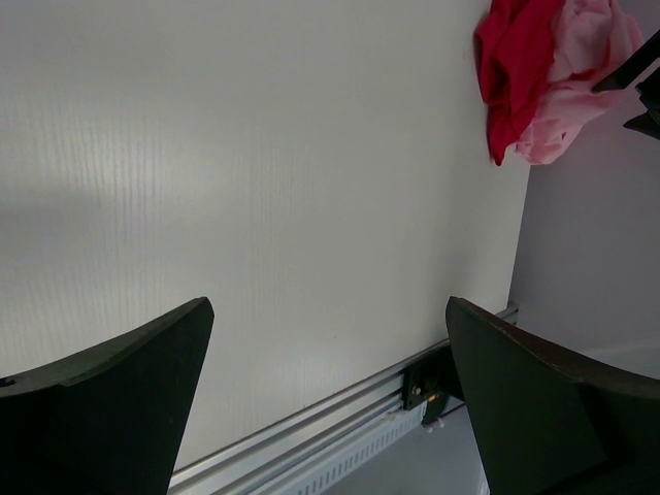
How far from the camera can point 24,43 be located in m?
0.218

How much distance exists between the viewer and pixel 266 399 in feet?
1.322

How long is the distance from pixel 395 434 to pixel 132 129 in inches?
20.86

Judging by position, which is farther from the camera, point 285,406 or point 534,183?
point 534,183

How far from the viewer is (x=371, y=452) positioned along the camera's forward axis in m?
0.557

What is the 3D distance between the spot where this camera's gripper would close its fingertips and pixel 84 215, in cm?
19.4

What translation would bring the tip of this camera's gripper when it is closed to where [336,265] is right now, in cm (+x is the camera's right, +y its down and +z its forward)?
(0.6, -0.5, 28.4)

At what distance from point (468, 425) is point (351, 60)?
71.2 centimetres

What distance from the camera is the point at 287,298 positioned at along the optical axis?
0.394 m

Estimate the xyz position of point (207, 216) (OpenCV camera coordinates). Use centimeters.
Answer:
(-9.7, -3.0, 31.6)

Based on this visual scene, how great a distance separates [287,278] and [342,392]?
0.605 ft

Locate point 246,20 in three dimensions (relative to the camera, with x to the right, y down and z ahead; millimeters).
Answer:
(-65, -176, 303)

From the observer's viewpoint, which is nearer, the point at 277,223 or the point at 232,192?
the point at 232,192

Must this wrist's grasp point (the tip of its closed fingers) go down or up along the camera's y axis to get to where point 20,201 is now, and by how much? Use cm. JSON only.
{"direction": "up", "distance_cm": 4.7}

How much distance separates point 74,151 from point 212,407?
0.236 metres

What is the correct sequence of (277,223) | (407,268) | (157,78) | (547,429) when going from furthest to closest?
(407,268) → (277,223) → (157,78) → (547,429)

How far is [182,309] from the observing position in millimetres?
125

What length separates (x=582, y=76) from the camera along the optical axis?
596mm

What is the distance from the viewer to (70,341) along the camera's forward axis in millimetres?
266

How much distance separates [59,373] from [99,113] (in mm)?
225

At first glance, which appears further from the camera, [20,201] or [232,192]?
[232,192]

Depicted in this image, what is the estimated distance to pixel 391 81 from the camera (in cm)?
43.1

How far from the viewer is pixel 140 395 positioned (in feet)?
0.309

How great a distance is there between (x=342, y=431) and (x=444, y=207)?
1.069 ft

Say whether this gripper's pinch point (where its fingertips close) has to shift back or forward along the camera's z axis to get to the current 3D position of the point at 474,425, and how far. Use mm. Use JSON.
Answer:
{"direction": "back", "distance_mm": 29}

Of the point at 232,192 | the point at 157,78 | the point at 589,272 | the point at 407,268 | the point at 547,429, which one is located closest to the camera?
the point at 547,429

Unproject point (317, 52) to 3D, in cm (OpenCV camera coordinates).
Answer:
(-1.4, -17.8, 35.4)
